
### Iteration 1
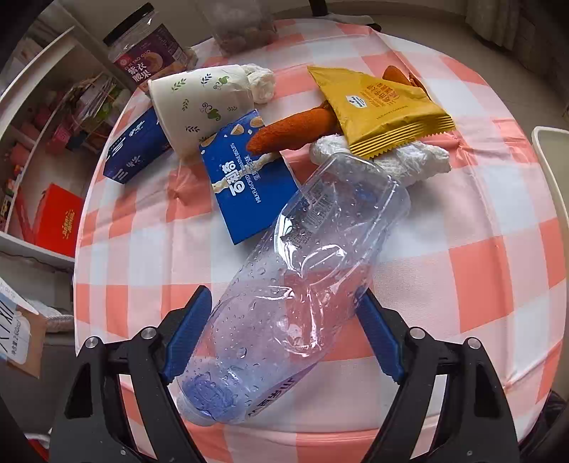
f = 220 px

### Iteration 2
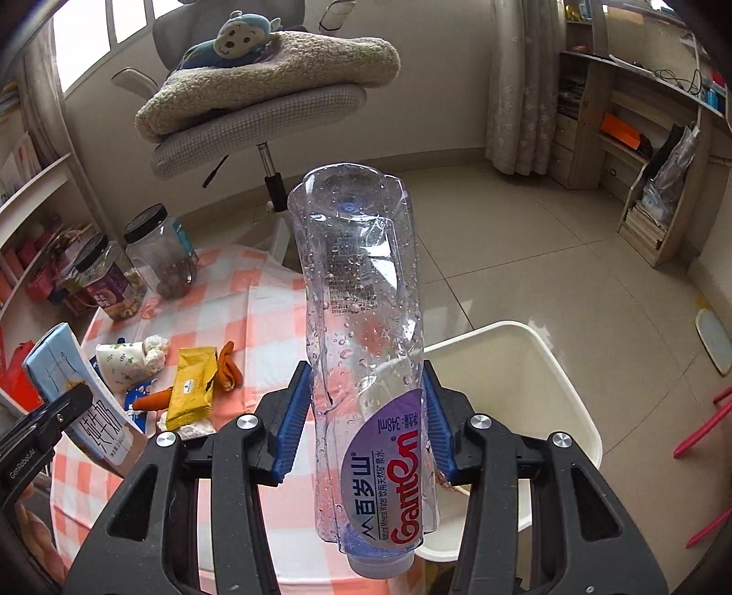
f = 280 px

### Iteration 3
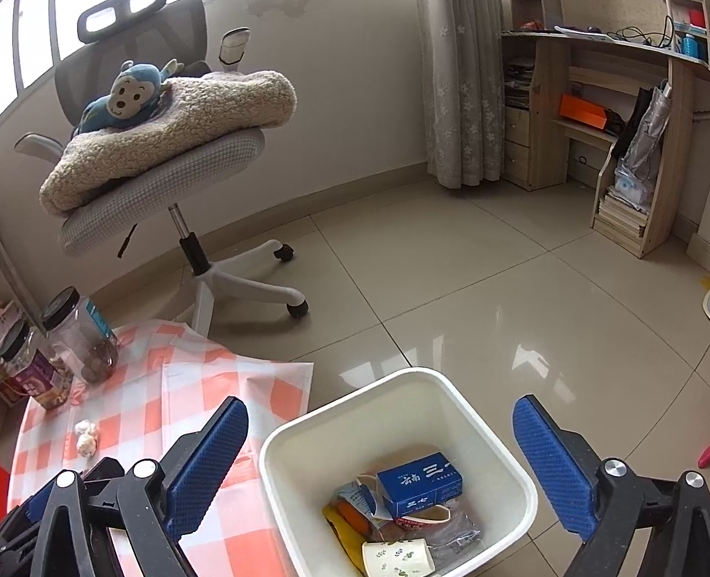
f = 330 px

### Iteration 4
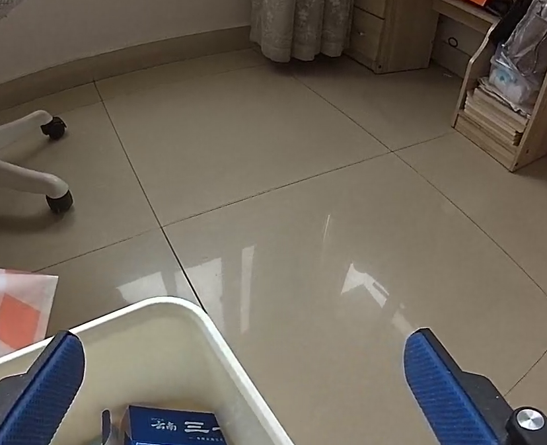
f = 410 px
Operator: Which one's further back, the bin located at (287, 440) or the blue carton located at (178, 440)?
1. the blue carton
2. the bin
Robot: 1
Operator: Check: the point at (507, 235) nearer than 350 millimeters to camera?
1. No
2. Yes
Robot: 1
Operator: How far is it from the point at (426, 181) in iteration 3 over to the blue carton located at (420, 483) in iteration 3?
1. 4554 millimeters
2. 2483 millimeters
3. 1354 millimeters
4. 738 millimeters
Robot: 3
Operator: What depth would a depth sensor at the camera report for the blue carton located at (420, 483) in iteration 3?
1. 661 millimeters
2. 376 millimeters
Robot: 2
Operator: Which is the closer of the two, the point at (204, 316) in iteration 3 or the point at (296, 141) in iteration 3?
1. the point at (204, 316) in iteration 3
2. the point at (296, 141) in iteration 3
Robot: 1
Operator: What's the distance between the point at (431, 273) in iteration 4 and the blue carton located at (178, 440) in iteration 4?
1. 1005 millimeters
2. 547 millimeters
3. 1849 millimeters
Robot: 2
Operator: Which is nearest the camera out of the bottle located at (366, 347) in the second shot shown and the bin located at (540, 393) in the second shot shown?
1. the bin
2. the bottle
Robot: 2
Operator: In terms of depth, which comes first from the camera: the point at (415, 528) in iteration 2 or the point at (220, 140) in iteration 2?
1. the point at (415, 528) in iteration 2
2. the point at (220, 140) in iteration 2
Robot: 1
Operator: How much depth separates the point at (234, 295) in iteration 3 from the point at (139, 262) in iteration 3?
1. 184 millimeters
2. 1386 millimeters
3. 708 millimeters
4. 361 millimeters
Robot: 4
